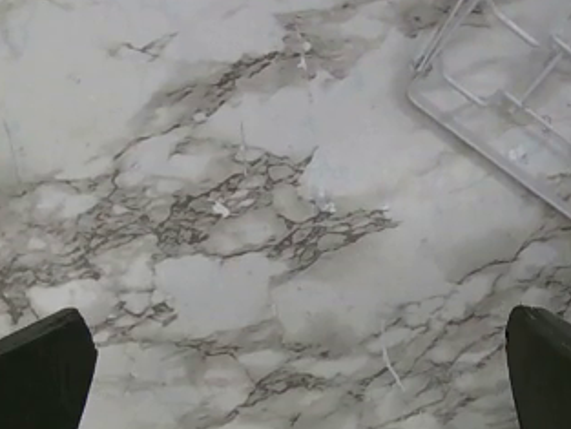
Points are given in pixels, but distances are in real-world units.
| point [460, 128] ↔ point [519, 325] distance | 0.25 m. |
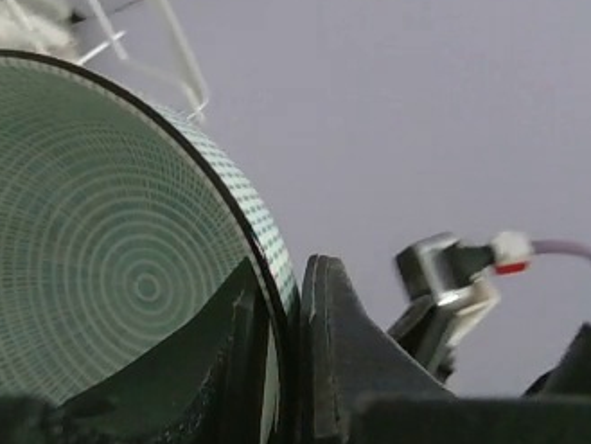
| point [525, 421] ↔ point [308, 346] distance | 0.06 m. |
